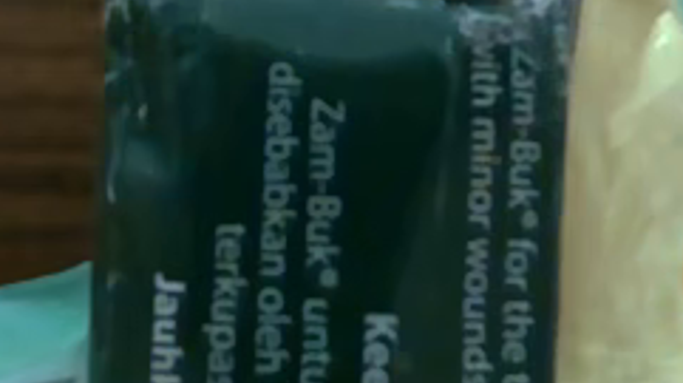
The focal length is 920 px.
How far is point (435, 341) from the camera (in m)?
0.063
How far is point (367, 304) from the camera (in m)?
0.063
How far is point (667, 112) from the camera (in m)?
0.098
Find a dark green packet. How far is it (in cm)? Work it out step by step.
Location: (338, 80)
Edges: (100, 260), (553, 281)
Apparent span = √((553 - 100)² + (281 - 260)²) = 453 px
Physical span ≈ 3.2 cm
Distance from the camera = focal length × physical span / apparent span = 920 × 3.2 / 453 = 6.5 cm
